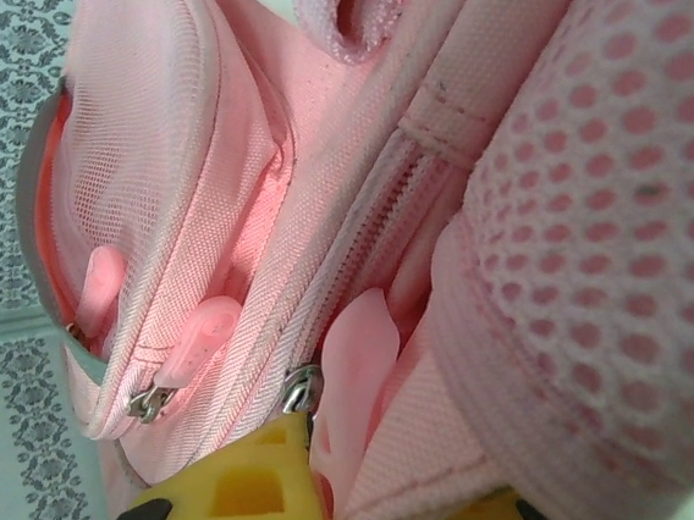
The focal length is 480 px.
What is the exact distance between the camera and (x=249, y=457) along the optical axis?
0.07 metres

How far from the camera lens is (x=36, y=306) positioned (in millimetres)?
789

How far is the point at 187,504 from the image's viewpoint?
0.203 feet

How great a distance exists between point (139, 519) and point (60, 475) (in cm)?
80.8

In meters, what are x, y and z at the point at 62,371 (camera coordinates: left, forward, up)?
(0.469, 0.782, -0.185)

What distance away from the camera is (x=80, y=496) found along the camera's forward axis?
2.282 ft

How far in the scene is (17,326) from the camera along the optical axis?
77.5cm

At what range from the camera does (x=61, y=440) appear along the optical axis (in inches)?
28.58

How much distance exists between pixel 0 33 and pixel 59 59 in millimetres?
51

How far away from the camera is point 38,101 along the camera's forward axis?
50.1 centimetres

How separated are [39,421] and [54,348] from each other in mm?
124

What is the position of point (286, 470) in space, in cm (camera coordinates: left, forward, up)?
(0.9, 7.1, -3.1)

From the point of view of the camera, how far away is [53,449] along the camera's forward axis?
0.71 metres

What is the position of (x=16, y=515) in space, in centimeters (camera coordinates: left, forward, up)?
(45.6, 64.9, -35.3)

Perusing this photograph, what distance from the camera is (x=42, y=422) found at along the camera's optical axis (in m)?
0.73
